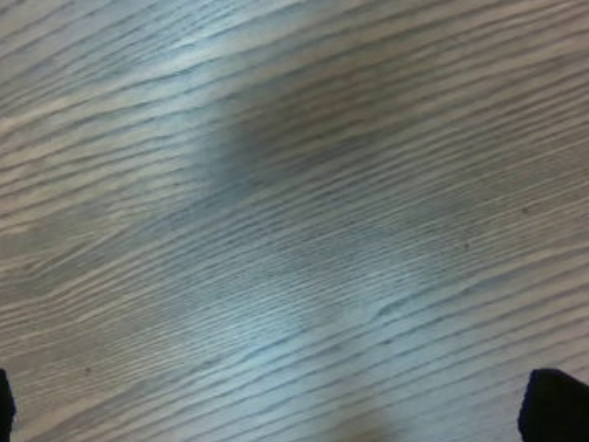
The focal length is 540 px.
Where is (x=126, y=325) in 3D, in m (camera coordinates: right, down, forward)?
(-0.093, 0.058, 0.294)

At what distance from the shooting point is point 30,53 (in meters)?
0.24

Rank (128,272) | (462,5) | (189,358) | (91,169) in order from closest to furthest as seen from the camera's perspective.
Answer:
(462,5), (91,169), (128,272), (189,358)

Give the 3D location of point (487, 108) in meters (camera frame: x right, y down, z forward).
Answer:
(0.090, -0.053, 0.256)

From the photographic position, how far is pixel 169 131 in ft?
0.83

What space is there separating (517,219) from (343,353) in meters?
0.12

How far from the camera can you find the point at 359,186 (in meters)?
0.27

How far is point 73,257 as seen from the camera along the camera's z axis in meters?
0.28

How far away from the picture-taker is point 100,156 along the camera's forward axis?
0.845 ft

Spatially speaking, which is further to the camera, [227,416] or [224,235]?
[227,416]

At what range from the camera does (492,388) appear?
0.32 metres

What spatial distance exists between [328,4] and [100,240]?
16.2 cm

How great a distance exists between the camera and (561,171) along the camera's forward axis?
26.9cm

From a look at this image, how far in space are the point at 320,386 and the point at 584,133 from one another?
0.19m

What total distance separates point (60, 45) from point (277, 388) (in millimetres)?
215

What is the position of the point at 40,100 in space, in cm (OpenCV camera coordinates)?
(-12.2, -5.8, 24.6)

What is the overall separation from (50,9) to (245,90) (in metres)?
0.10

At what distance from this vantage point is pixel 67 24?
0.768ft

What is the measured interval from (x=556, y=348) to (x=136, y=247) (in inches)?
9.30

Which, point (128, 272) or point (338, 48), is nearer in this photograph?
point (338, 48)

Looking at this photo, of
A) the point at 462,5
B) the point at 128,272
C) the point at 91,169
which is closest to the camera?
the point at 462,5

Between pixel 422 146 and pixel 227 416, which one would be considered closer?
pixel 422 146

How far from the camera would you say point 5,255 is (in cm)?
27.6
